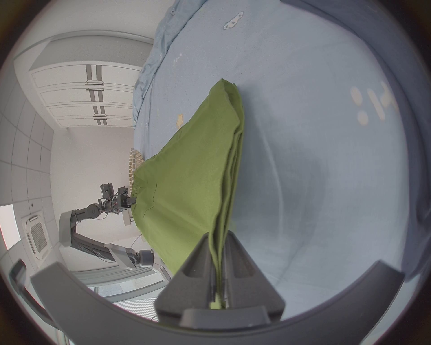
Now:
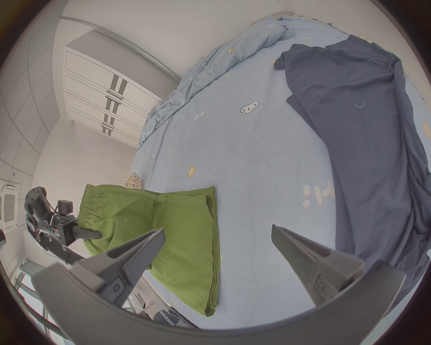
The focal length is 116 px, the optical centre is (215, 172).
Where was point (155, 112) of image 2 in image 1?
[138, 82]
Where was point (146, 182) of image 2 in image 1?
[145, 153]
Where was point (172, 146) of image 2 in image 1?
[159, 105]
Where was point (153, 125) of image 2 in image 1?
[140, 95]
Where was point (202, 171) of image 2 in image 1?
[190, 114]
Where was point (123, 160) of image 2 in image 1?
[127, 144]
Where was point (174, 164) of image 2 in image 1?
[163, 122]
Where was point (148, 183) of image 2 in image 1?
[146, 153]
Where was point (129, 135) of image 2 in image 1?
[124, 117]
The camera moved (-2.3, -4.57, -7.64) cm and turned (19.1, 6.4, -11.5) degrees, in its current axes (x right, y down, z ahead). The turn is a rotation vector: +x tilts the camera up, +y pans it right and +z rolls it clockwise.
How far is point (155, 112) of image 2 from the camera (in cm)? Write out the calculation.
Match in image 1: (138, 82)
Lens distortion: too large to triangulate
Depth by eye ≈ 87.5 cm
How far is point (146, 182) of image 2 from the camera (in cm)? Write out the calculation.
Match in image 1: (145, 153)
Lens distortion: too large to triangulate
Depth by eye ≈ 58.7 cm
